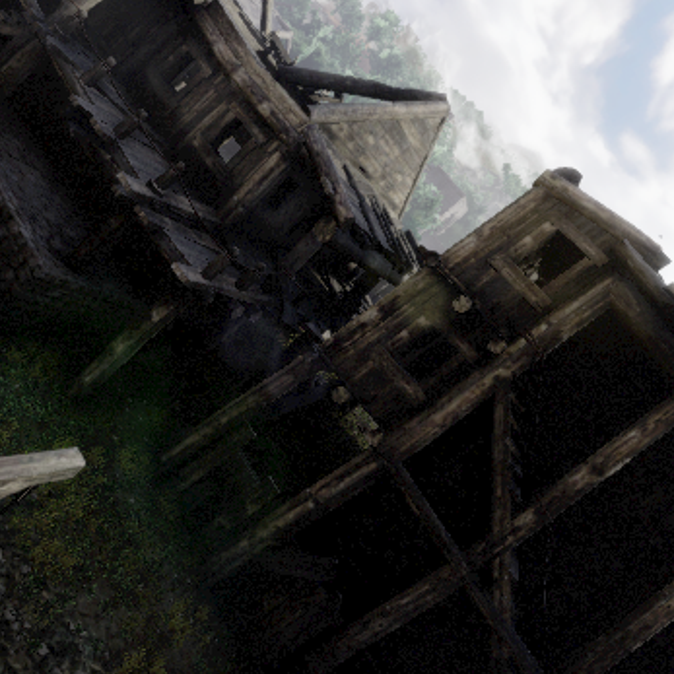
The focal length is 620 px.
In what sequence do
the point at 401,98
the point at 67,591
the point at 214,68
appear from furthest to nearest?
the point at 401,98 → the point at 214,68 → the point at 67,591

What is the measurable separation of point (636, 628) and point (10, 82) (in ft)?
53.1

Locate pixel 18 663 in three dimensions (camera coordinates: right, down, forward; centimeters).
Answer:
(-426, 435, 857)

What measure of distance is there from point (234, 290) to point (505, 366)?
536 centimetres

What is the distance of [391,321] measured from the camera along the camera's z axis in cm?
1175

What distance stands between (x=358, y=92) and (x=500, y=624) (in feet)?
44.0

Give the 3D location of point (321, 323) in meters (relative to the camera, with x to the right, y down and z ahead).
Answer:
(-0.39, -0.40, 16.76)

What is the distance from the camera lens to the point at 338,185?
44.2 feet

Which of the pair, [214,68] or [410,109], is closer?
[214,68]

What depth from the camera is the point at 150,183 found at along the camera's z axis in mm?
12133

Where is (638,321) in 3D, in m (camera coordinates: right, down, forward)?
(5.12, -0.28, 10.42)

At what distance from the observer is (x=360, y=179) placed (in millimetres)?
17000

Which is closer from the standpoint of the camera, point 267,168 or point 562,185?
point 562,185

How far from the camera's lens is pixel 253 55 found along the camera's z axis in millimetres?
14420

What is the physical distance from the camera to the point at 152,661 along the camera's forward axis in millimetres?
9974

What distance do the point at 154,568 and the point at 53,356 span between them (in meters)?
4.64

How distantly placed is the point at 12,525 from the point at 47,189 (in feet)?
26.2

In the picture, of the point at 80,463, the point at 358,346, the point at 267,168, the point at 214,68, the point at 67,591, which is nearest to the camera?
the point at 80,463

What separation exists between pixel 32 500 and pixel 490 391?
784 centimetres

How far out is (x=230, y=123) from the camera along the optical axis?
14359 millimetres

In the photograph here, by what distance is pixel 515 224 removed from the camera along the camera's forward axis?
11415 mm

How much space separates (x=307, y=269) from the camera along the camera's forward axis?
61.5 feet

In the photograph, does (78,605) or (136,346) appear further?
(136,346)
